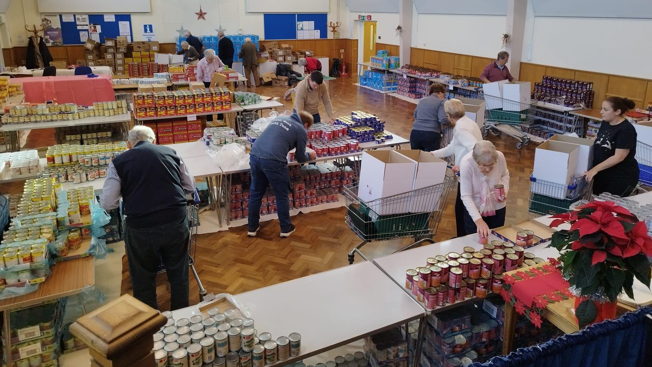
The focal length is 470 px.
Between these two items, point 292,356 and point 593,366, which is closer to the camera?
point 593,366

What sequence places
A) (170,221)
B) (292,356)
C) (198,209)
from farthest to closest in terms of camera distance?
(198,209), (170,221), (292,356)

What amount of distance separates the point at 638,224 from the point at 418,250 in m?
1.50

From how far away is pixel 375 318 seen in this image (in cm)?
271

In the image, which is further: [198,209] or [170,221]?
[198,209]

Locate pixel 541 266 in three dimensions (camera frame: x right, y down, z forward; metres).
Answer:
(1.35, 0.52, 2.93)

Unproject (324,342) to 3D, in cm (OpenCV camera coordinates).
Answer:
(-1, 86, 252)

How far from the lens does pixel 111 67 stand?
49.9ft

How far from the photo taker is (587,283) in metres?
2.19

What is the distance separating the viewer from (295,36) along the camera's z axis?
18.0 m

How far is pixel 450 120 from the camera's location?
16.7ft

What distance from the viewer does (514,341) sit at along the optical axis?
3.32 meters

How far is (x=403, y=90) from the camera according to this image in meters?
14.2

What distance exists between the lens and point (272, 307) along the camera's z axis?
2789 mm

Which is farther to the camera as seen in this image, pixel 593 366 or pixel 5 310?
pixel 5 310

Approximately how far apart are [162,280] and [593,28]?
875 centimetres

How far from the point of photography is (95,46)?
48.6 feet

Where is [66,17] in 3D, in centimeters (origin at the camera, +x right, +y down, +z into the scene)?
(-815, -521, 1465)

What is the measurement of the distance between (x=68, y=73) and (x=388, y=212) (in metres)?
9.55

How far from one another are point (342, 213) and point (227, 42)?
33.5 feet

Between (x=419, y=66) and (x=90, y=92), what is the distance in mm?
9229

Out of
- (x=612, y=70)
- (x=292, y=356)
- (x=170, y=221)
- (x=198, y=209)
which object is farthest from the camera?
(x=612, y=70)

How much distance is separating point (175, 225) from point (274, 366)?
1.67 m
